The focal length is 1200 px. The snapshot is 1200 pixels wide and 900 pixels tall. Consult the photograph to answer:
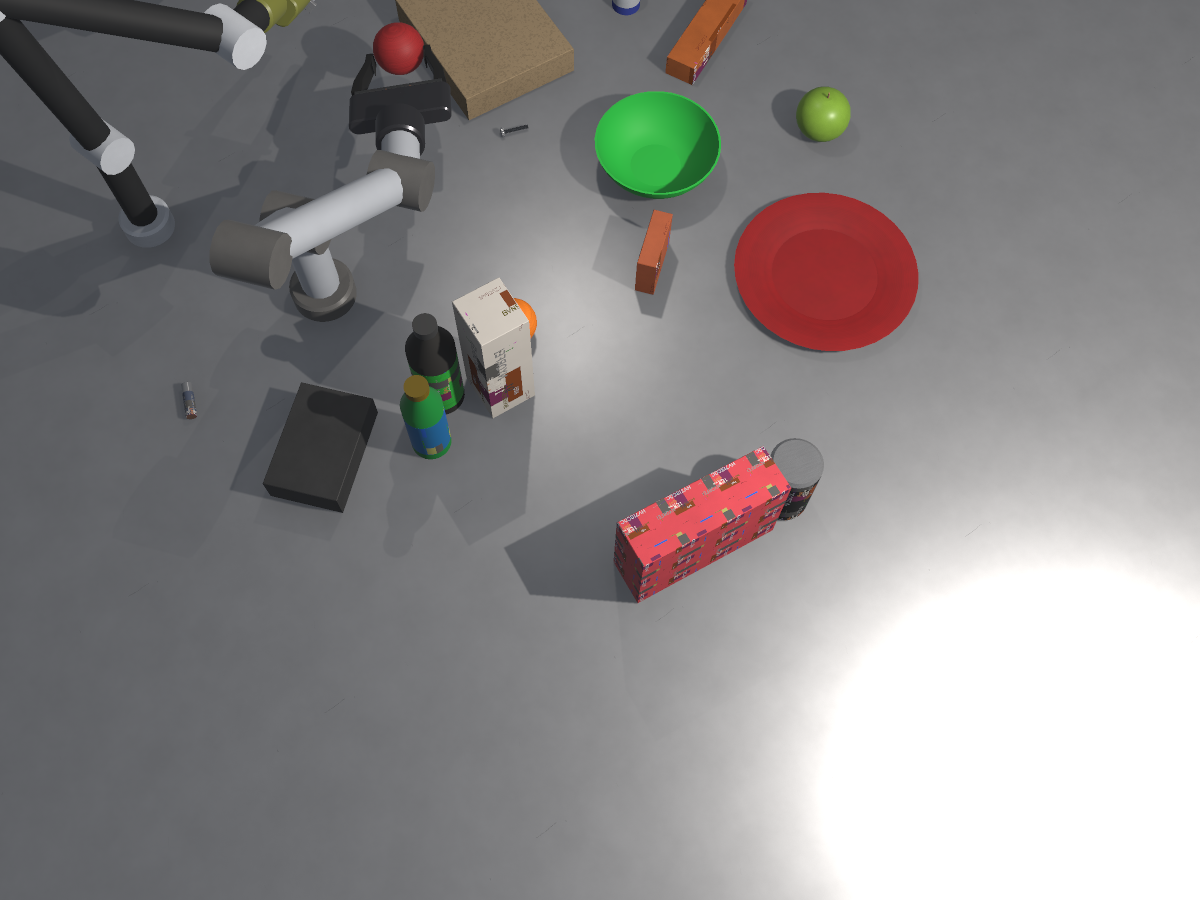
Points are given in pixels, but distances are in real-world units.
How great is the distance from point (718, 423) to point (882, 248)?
36.4 centimetres

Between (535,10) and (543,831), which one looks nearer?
(543,831)

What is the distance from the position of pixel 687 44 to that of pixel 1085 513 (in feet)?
2.92

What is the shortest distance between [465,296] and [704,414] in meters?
0.37

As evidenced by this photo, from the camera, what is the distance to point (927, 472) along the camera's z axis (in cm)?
157.7

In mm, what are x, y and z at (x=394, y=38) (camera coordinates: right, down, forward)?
(-290, -581, 1690)

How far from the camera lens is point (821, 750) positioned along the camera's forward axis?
4.701 feet

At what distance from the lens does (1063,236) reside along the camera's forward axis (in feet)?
5.66

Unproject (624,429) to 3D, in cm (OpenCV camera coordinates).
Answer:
(3.3, -2.7, 159.5)

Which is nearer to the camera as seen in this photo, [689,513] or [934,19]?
[689,513]

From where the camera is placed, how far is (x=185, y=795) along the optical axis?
1.40 metres

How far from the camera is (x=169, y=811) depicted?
139.4 cm

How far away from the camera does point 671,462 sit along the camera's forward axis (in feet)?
5.17

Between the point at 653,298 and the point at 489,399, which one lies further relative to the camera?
the point at 653,298

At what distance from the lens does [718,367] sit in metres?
1.63

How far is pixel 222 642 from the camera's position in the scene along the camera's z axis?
4.834 ft

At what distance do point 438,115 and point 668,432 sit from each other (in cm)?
53.7

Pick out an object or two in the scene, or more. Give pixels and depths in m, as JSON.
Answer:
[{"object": "can", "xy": [798, 473], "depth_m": 1.442}, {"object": "box", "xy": [321, 447], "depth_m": 1.530}]
